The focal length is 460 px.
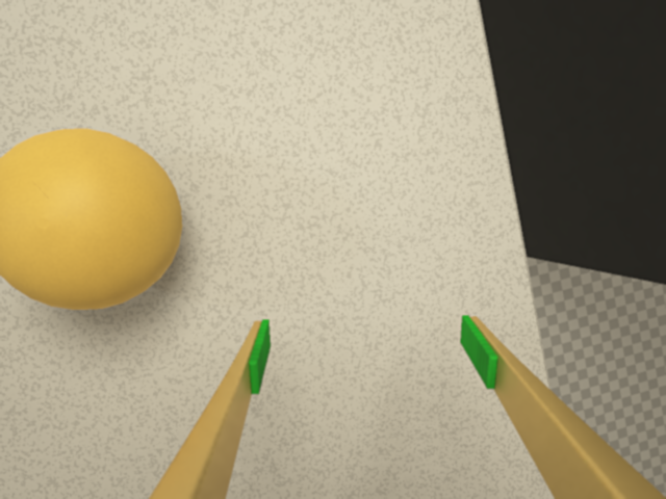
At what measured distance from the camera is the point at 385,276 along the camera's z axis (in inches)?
7.40

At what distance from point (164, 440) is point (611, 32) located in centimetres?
65.7

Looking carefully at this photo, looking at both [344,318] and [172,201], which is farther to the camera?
[344,318]

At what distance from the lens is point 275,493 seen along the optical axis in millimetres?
191

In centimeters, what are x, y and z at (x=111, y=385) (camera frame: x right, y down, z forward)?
(-8.7, 5.3, 17.9)

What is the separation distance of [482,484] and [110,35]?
0.781 feet

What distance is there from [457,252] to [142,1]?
155 millimetres

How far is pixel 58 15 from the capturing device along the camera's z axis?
0.164m

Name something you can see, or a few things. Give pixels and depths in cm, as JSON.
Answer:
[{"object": "ball", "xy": [84, 219], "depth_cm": 12.0}]

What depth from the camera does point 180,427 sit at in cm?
18.3

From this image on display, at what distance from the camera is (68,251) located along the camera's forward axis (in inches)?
4.71

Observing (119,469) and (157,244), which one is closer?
(157,244)

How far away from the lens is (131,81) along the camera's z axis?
0.169 meters

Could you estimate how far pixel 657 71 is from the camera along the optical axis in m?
0.513

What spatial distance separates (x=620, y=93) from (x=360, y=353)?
0.570 meters

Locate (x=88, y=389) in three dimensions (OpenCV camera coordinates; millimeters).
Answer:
(-95, 55, 178)

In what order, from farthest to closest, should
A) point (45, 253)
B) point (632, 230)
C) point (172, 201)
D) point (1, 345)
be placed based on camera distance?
point (632, 230) > point (1, 345) > point (172, 201) > point (45, 253)

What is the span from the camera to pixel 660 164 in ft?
1.771
